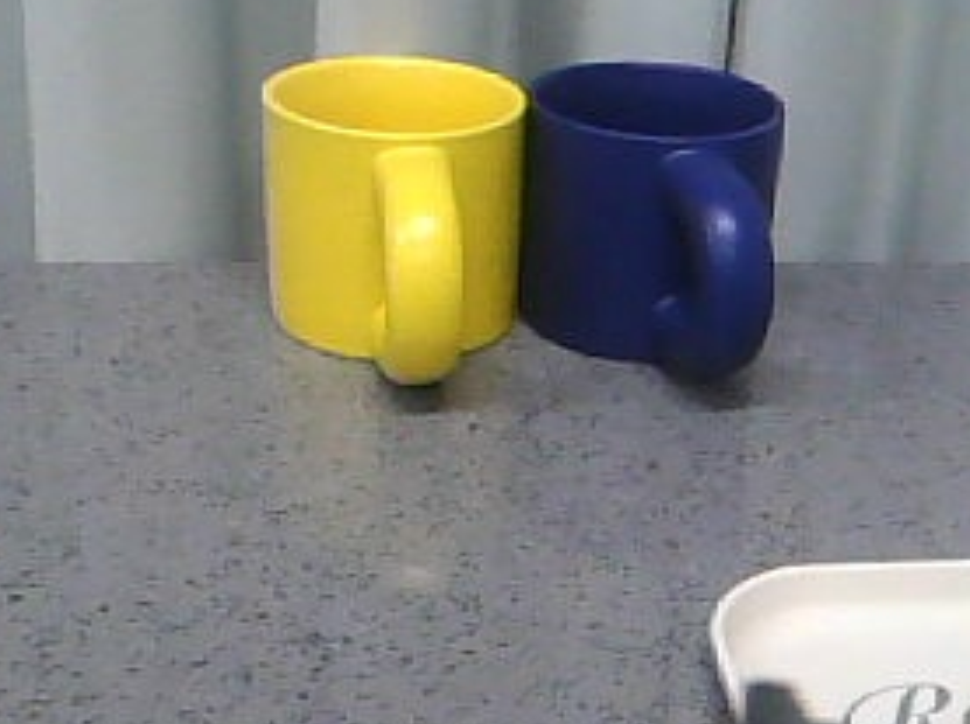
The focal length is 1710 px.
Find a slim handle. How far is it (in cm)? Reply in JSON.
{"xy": [712, 323], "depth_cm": 54.7}
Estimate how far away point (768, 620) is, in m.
0.444
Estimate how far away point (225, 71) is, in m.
0.637
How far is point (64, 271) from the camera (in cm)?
63.8
